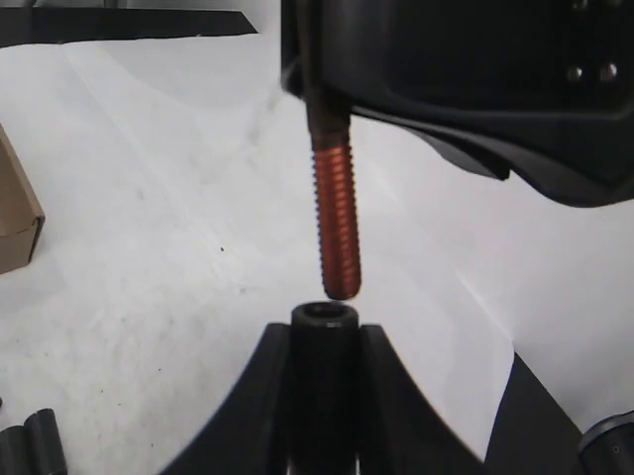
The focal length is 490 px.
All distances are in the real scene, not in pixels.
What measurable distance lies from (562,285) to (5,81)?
501 mm

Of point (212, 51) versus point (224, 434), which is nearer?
point (224, 434)

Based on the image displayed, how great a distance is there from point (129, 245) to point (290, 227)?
0.464 ft

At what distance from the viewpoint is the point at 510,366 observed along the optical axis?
1.554 ft

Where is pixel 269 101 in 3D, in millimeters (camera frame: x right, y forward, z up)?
(-54, 548, 129)

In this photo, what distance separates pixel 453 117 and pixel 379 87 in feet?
0.049

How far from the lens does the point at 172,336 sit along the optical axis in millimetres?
328

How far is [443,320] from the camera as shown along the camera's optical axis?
18.30 inches

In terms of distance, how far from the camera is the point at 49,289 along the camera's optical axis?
304 mm

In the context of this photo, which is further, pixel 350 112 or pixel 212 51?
pixel 212 51

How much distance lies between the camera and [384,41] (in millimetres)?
90

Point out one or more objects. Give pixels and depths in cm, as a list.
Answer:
- copper-coloured bolt (335,228): 11.6 cm
- black sleeve (324,396): 10.1 cm

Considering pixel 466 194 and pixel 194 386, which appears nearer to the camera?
pixel 194 386

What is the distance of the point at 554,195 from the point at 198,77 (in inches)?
17.93

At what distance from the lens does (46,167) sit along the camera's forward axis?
35.4cm

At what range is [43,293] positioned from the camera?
0.988 feet

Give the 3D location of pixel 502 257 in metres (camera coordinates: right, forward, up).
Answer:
(0.182, 0.485, -0.041)

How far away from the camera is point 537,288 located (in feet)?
1.542
